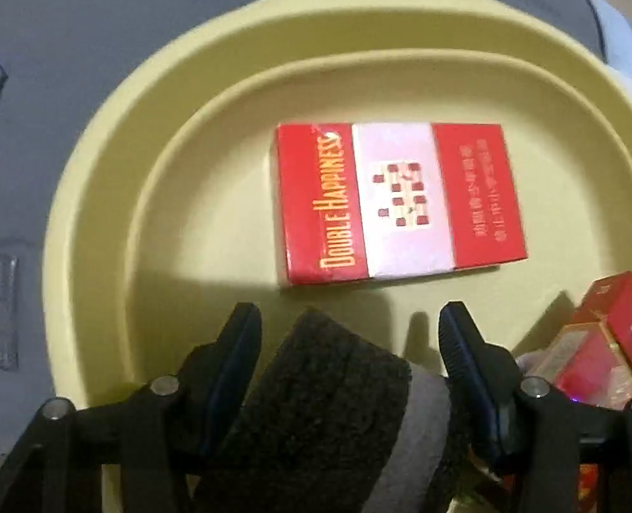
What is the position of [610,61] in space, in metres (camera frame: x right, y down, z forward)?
(0.192, -0.122, 0.177)

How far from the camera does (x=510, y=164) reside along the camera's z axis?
14.0 centimetres

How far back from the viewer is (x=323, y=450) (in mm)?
78

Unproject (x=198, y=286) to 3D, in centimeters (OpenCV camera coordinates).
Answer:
(-4.2, 1.1, 13.7)

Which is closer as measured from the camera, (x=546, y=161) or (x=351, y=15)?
(x=351, y=15)

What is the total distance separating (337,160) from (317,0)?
0.193 ft

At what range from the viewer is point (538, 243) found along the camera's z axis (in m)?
0.15

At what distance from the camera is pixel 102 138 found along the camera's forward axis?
103mm

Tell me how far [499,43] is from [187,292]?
0.521 ft

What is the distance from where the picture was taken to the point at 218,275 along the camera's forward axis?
0.14 meters

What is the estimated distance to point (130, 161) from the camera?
0.11 m

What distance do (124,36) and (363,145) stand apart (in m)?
0.12

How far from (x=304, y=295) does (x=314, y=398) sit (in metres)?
0.06

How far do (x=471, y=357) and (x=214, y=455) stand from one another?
67 millimetres

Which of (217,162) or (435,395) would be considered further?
(217,162)

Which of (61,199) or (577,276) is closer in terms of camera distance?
(61,199)

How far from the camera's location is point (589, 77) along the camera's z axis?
0.445 feet

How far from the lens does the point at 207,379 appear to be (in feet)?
0.28

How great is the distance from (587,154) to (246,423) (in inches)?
7.32

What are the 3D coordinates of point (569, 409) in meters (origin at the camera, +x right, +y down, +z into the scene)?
(0.054, 0.035, 0.067)

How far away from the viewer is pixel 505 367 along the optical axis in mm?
87
